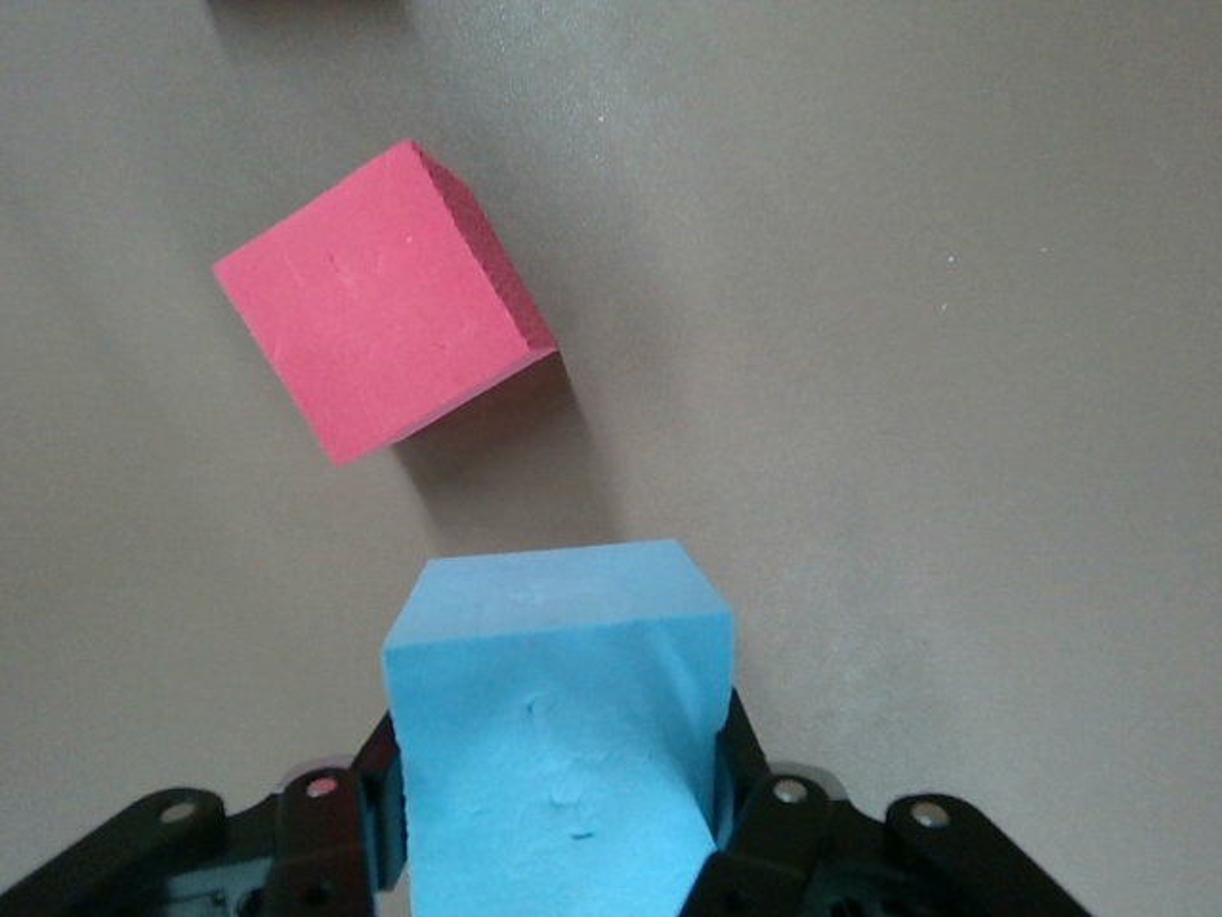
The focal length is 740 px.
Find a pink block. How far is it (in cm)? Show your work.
Pixel: (384, 300)
Edge pixels: (320, 197), (452, 408)
Size in the image = sqrt((452 - 320)^2 + (408 - 197)^2) = 249 px
Physical size: about 6.1 cm
Distance = focal length * physical size / size in the image = 740 * 6.1 / 249 = 18.1 cm
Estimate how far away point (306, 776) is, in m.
0.116
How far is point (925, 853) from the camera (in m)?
0.098
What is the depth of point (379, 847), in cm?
12.0
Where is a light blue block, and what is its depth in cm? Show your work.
Pixel: (558, 679)
Edge pixels: (396, 728), (718, 728)
Size in the image = 718 - 396 = 322 px
Physical size: about 5.7 cm
Distance = focal length * physical size / size in the image = 740 * 5.7 / 322 = 13.1 cm
